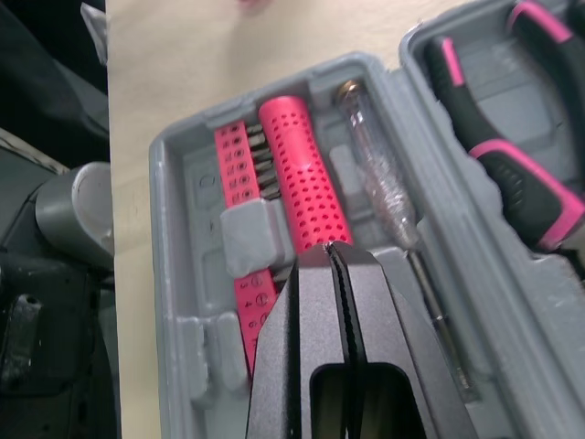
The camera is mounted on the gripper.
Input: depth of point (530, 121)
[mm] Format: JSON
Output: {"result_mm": 142}
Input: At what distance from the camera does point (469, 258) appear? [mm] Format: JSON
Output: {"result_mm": 119}
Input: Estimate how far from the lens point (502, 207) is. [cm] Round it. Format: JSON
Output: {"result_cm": 13}
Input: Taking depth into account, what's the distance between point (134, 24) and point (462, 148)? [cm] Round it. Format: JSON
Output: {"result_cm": 26}
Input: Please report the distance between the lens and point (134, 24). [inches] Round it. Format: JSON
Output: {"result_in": 11}
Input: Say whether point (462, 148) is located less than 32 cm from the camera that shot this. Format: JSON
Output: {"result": true}
